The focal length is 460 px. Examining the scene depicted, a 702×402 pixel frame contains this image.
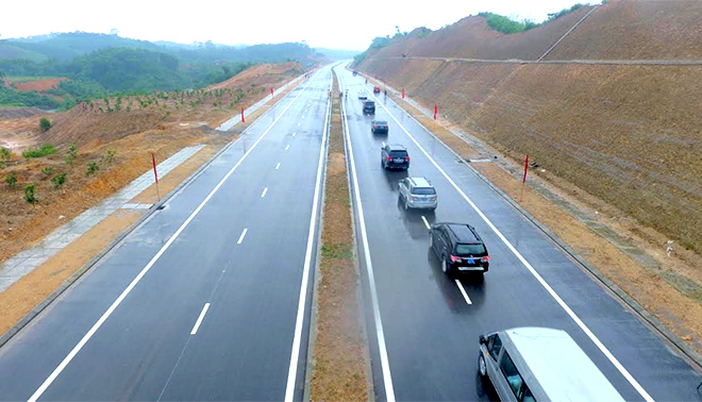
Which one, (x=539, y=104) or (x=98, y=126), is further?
(x=98, y=126)

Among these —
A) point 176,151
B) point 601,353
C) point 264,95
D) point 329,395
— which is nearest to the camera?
point 329,395

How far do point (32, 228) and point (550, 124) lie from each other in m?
32.7

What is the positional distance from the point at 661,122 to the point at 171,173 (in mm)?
28654

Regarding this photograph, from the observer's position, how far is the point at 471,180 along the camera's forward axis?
1134 inches

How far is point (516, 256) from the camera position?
59.5 ft

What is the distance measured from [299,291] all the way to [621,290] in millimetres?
10661

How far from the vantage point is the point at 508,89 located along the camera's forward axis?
157 ft

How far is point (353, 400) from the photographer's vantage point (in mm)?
10273

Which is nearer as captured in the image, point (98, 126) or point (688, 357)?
point (688, 357)

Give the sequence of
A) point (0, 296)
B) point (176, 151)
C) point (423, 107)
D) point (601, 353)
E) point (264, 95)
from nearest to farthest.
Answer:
point (601, 353) < point (0, 296) < point (176, 151) < point (423, 107) < point (264, 95)

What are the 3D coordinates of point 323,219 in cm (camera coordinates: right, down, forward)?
(-125, 86, 2138)

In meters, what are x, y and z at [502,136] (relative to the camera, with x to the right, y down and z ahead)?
(12.75, -5.41, 39.03)

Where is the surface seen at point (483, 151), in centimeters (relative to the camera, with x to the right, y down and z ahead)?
(1042, -389, 3650)

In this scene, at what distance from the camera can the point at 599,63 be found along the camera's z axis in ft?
127

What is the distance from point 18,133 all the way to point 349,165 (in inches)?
1964

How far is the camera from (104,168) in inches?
1116

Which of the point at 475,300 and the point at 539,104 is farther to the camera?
the point at 539,104

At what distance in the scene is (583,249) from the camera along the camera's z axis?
18.6 m

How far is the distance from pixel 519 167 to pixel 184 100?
52781mm

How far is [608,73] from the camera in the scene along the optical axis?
35.1 meters

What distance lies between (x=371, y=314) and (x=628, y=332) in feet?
24.1

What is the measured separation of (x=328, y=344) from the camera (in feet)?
40.3
